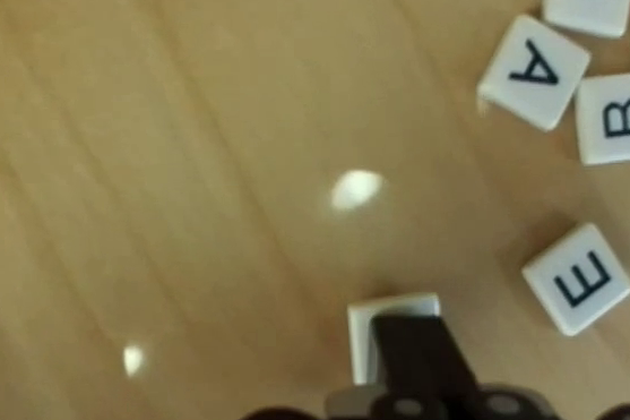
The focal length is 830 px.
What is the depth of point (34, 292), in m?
0.168
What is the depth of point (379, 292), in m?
0.179
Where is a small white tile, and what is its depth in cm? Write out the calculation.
Pixel: (577, 277)
Opposite edges: (543, 305), (615, 254)
Span in pixels = √((615 − 543)² + (305 − 254)²) = 88 px
Real span ≈ 2.0 cm
Depth = focal length × real span / span in pixels = 830 × 2.0 / 88 = 18.9 cm
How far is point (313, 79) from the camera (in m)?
0.175
